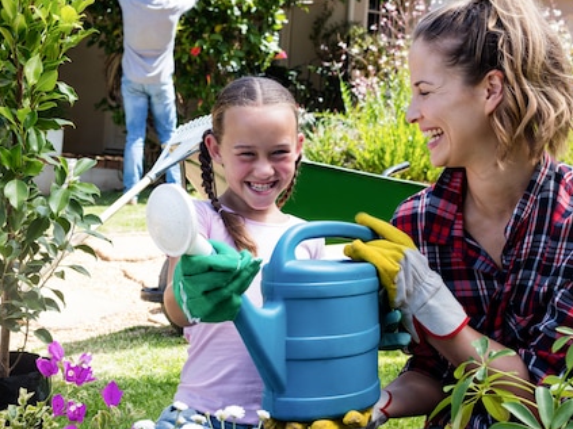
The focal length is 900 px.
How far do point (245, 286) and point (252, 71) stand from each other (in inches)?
278

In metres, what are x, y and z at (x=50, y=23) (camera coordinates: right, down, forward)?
(-0.50, -0.40, 1.91)

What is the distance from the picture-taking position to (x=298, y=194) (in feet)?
9.70

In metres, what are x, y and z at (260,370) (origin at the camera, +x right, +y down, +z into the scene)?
(-0.03, 0.21, 1.21)

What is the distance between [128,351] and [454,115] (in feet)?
6.59

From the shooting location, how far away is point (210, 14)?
7.44 m

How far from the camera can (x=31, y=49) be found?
75.5 inches

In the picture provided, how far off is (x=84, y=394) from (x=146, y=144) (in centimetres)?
577

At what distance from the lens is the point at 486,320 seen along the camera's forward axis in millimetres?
1532

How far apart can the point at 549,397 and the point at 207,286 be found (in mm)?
417

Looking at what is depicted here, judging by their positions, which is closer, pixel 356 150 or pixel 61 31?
pixel 61 31

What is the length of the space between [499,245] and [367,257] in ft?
1.24

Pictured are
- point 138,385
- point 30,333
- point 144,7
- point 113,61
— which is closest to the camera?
point 138,385

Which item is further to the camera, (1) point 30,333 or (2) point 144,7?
(2) point 144,7

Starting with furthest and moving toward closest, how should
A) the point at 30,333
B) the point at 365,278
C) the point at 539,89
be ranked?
the point at 30,333 > the point at 539,89 > the point at 365,278

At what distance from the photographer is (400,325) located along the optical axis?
1476 millimetres

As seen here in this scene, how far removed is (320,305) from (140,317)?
104 inches

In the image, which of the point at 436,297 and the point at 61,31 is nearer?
the point at 436,297

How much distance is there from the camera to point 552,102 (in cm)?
152

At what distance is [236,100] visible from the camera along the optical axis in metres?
1.76

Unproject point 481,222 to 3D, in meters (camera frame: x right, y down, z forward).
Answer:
(0.35, 0.01, 1.60)

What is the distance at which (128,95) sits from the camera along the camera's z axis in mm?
6461

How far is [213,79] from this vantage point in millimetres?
7764
